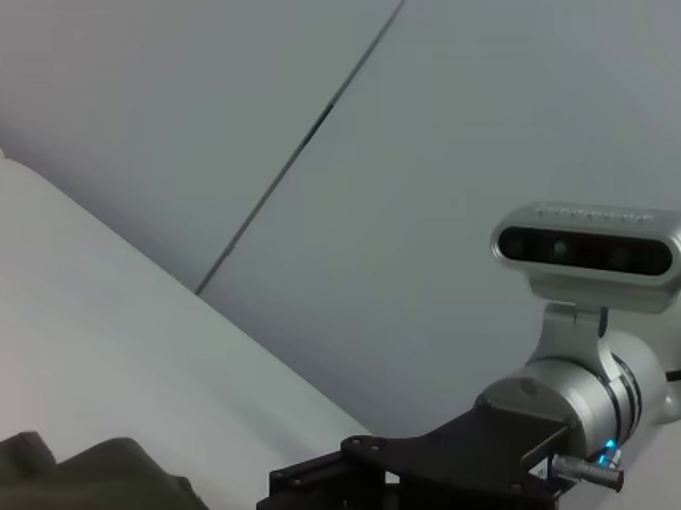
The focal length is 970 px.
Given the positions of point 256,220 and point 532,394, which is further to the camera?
point 256,220

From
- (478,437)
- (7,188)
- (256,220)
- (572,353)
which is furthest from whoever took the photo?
(256,220)

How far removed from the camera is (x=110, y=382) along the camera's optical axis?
0.572m

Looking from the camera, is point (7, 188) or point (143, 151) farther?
point (143, 151)

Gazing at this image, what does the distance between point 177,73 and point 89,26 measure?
95 millimetres

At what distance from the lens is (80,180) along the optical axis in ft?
2.987

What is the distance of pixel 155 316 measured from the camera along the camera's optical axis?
2.385 feet

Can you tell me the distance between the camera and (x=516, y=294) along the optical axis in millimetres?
856

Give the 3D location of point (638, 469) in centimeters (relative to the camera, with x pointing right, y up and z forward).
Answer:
(25.9, -18.7, 86.2)

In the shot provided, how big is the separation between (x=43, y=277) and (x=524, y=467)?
1.270ft

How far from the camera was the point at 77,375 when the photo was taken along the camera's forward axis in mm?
552

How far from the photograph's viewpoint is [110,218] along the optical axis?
908 millimetres

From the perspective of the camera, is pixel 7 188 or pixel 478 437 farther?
pixel 7 188

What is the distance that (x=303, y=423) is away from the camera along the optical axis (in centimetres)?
72.8

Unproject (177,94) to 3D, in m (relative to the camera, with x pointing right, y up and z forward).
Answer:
(-0.151, 0.149, 0.891)

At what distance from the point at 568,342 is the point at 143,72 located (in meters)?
0.550

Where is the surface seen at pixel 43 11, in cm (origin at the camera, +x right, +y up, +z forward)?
(-27.8, 22.9, 90.2)

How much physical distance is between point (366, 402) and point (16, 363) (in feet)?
1.375

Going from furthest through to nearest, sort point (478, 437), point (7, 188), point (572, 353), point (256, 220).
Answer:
point (256, 220)
point (7, 188)
point (572, 353)
point (478, 437)

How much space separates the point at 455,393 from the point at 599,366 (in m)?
0.407

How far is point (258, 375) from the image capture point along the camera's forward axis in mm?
760

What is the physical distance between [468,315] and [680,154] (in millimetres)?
224

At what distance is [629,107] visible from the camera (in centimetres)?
82.9
